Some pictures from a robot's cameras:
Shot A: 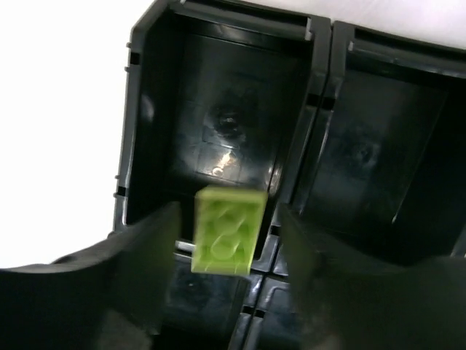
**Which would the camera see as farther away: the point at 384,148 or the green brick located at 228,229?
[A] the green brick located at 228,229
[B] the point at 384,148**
[B] the point at 384,148

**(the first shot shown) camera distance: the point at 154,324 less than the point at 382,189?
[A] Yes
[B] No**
[A] Yes

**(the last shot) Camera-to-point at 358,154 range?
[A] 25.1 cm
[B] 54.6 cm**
[A] 25.1 cm

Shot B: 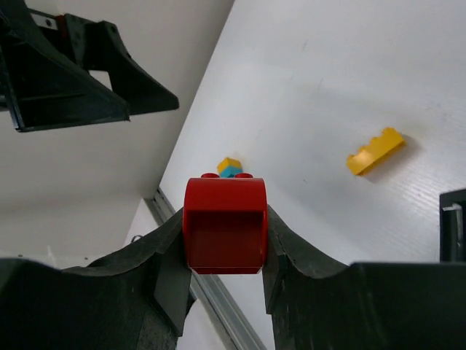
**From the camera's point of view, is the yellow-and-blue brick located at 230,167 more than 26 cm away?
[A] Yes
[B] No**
[A] Yes

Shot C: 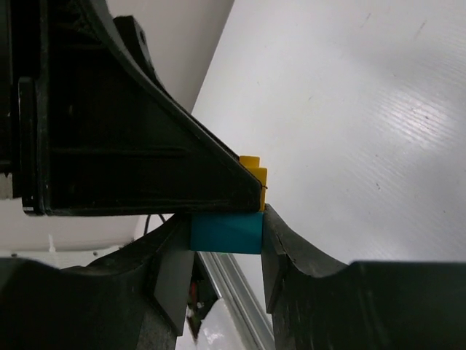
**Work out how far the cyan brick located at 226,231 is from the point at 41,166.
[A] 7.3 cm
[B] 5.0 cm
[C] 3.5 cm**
[A] 7.3 cm

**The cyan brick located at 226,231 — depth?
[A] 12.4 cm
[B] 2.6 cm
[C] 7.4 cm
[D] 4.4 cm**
[A] 12.4 cm

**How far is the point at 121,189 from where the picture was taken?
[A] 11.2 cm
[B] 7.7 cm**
[A] 11.2 cm

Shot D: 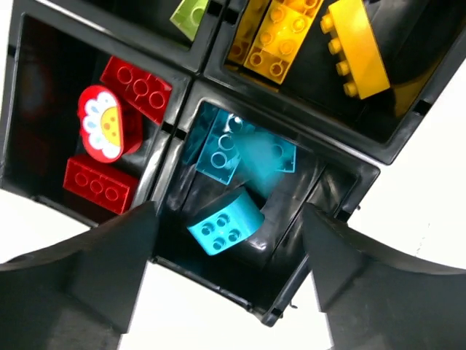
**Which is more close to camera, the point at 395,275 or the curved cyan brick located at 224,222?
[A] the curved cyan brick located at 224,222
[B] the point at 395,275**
[B] the point at 395,275

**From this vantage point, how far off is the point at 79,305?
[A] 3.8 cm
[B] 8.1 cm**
[B] 8.1 cm

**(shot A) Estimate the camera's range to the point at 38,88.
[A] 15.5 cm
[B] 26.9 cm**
[B] 26.9 cm

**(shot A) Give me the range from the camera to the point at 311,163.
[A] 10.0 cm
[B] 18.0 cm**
[B] 18.0 cm

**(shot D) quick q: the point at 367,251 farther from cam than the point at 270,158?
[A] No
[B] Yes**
[A] No

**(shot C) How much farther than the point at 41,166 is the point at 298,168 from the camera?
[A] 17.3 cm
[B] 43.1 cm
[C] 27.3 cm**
[C] 27.3 cm

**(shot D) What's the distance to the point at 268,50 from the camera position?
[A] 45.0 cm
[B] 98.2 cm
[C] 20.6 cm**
[C] 20.6 cm

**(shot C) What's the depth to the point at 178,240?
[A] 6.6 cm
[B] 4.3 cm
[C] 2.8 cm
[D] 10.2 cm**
[D] 10.2 cm

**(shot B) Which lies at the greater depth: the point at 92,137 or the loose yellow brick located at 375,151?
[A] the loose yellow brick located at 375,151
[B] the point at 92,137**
[B] the point at 92,137

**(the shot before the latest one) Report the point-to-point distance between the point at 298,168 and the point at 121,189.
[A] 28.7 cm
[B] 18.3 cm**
[A] 28.7 cm

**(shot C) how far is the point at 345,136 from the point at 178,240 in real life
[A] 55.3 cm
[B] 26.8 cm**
[B] 26.8 cm

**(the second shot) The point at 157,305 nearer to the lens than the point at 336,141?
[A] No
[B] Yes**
[B] Yes

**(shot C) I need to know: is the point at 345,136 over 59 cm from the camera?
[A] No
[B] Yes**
[A] No

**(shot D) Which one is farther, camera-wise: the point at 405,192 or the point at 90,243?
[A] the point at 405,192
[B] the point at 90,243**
[A] the point at 405,192

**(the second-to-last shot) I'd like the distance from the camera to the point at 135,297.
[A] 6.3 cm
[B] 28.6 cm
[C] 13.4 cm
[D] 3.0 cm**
[A] 6.3 cm

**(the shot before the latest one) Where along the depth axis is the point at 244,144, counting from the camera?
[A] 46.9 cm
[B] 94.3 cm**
[A] 46.9 cm

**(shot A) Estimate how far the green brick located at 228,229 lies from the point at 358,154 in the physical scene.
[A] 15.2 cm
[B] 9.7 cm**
[A] 15.2 cm

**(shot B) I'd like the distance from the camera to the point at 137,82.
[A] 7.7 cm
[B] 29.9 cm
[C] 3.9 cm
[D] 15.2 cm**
[B] 29.9 cm

